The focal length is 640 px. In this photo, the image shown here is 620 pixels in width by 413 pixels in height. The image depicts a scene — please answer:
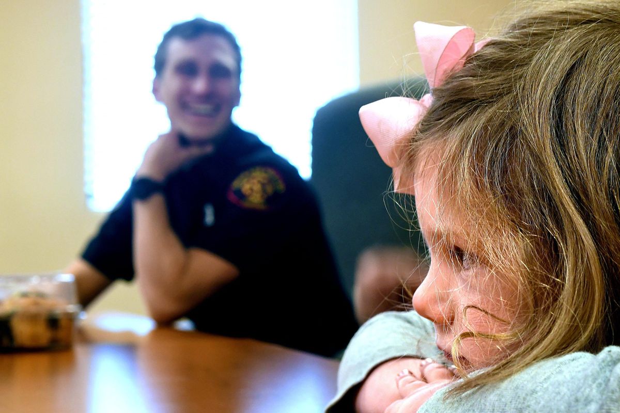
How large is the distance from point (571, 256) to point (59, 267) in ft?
7.79

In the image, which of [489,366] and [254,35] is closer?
[489,366]

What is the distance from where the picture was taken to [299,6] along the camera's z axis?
259 cm

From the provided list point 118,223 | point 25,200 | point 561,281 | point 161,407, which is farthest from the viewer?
point 25,200

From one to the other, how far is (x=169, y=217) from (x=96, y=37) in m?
1.29

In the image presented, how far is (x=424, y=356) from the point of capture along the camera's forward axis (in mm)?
474

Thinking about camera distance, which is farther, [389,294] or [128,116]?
[128,116]

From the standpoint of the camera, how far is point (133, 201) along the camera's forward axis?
5.00 ft

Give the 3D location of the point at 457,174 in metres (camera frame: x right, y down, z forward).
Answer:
(0.08, -0.02, 0.33)

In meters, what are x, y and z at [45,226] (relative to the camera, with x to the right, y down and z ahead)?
(-1.00, 0.08, 2.43)

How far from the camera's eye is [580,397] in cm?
23

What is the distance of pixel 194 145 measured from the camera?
5.20 ft

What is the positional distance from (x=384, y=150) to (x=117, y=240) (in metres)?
1.34

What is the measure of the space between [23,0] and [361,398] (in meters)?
2.42

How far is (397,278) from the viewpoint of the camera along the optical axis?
0.75 meters

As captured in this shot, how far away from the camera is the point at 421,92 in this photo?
63 cm

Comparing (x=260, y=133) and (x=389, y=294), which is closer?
(x=389, y=294)

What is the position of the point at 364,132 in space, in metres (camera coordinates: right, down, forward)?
(0.09, -0.13, 1.09)

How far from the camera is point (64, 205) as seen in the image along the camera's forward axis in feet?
8.00

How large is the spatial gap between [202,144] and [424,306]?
131 cm

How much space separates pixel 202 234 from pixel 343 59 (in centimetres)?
141

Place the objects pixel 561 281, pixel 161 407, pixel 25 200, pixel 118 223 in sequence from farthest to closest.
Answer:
pixel 25 200 > pixel 118 223 > pixel 161 407 > pixel 561 281

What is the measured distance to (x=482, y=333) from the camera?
12.0 inches
